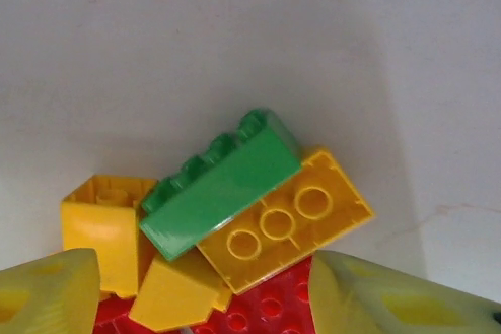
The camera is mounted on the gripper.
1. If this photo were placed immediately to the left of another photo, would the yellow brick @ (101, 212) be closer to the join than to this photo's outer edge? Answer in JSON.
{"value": "no"}
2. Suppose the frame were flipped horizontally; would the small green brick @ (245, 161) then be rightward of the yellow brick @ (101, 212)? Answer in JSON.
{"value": "no"}
